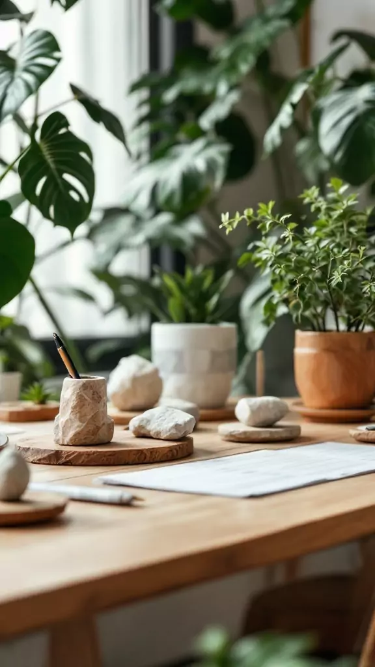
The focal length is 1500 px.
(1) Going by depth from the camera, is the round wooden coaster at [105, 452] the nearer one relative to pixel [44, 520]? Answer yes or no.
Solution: no
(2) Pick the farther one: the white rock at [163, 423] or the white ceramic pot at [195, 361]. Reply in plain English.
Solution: Between the white rock at [163, 423] and the white ceramic pot at [195, 361], the greater distance from the camera belongs to the white ceramic pot.
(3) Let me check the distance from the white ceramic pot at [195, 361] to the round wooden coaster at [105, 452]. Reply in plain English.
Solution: The distance separating the white ceramic pot at [195, 361] and the round wooden coaster at [105, 452] is roughly 1.6 ft.
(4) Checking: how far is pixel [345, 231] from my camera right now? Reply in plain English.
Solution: Seen from the camera, pixel [345, 231] lies at a depth of 7.4 ft.
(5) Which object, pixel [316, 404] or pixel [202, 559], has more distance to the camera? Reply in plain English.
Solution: In this photo, of pixel [316, 404] and pixel [202, 559], the more distant one is pixel [316, 404].
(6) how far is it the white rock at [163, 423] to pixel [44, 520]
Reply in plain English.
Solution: Between the white rock at [163, 423] and pixel [44, 520], the distance is 1.3 ft.
